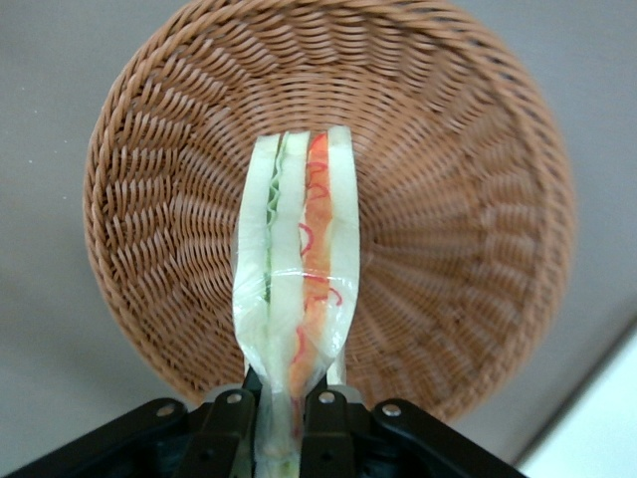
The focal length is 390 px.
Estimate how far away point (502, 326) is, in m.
0.237
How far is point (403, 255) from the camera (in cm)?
27.0
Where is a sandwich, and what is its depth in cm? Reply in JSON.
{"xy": [296, 290], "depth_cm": 15.6}
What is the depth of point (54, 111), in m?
0.284
